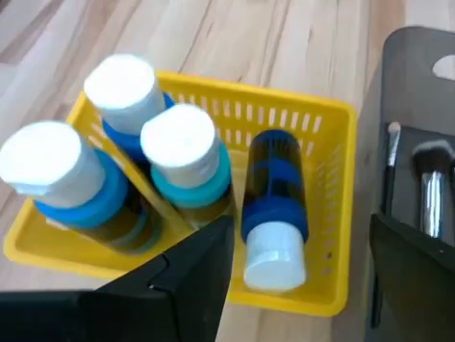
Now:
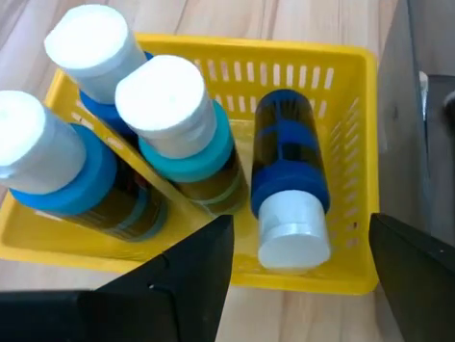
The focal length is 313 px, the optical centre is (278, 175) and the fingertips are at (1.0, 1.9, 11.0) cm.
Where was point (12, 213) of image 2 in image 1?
[26, 221]
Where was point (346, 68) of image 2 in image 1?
[332, 118]
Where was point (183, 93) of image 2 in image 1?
[197, 138]
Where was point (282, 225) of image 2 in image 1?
[266, 252]
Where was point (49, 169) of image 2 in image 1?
[75, 188]
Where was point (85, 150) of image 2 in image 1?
[105, 174]
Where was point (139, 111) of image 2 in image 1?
[161, 149]
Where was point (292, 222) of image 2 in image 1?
[275, 249]
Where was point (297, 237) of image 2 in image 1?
[278, 263]
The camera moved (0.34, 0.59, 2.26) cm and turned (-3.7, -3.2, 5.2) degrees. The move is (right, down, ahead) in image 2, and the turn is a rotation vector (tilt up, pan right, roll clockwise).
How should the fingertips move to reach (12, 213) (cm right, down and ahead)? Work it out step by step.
Same point in image 1: (26, 221)
Lens distortion: small
Without the rotation = (26, 221) rotated by (3.7, 3.2, -5.2) degrees = (60, 220)
Disparity in x = 60 - 12 = 48 px
Pixels from centre = 60 - 278 = -218 px
Depth = (focal length * move right - pixels from centre * move ahead) / disparity = (313 * 0.34 - (-218) * 2.26) / 48 = (106.42 - (-492.68)) / 48 = 599.1 / 48 = 12.5 cm
Right of the camera ≈ -10.8 cm
Down from the camera ≈ 1.5 cm
From the fingertips = (right, down, depth) - fingertips = (-10.8, 1.5, 12.5) - (1.0, 1.9, 11.0) = (-11.8, -0.4, 1.5) cm
Between the fingers? no
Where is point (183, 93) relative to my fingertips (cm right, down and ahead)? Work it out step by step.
Same point in image 1: (197, 138)
Lens distortion: small
Without the rotation = (197, 138) rotated by (3.7, 3.2, -5.2) degrees = (211, 125)
Disparity in y = 125 - 93 = 32 px
Pixels from centre = 125 - 175 = -50 px
Depth = (focal length * move down - pixels from centre * move ahead) / disparity = (313 * 0.59 - (-50) * 2.26) / 32 = (184.67 - (-113)) / 32 = 297.67 / 32 = 9.3 cm
Right of the camera = (x - centre x) * depth / focal length = (183 - 278) * 9.3 / 313 = -2.8 cm
Down from the camera = (y - centre y) * depth / focal length = (93 - 175) * 9.3 / 313 = -2.4 cm
From the fingertips = (right, down, depth) - fingertips = (-2.8, -2.4, 9.3) - (1.0, 1.9, 11.0) = (-3.8, -4.3, -1.7) cm
Between the fingers? no
